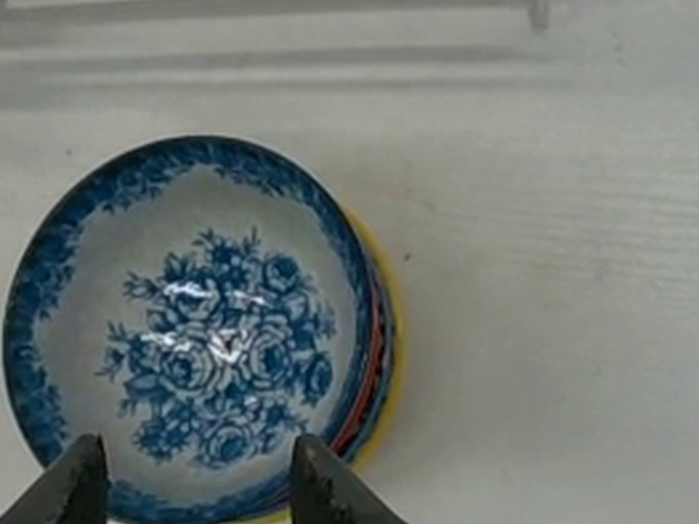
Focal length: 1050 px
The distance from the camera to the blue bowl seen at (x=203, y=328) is 34.4 centimetres.
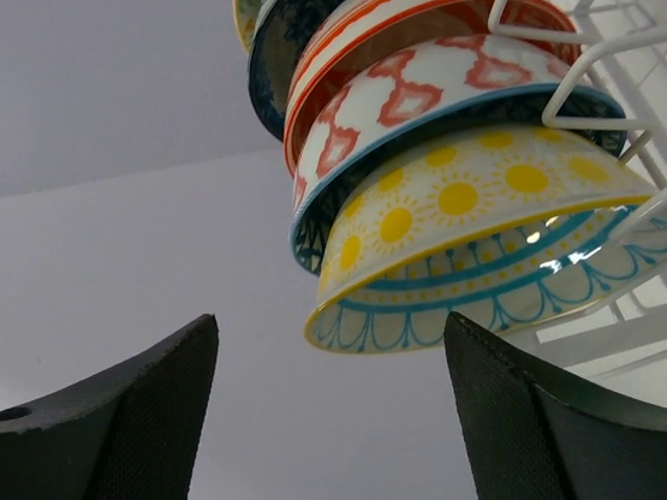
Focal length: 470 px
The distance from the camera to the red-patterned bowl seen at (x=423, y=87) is 12.5 centimetres.
